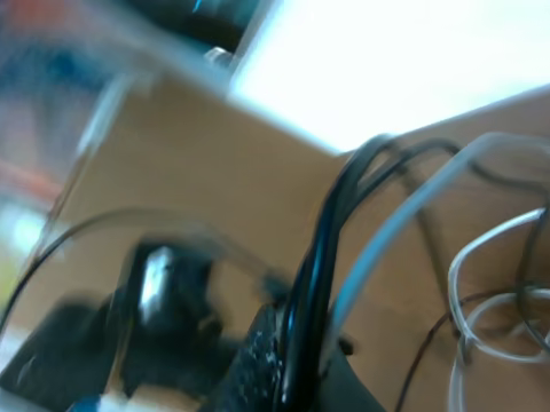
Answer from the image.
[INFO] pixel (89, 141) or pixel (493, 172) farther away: pixel (89, 141)
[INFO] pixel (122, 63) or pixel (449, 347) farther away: pixel (122, 63)
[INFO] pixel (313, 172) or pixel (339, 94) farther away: pixel (313, 172)
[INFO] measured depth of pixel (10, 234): 87.5 centimetres
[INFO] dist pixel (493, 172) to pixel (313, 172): 55.1 centimetres
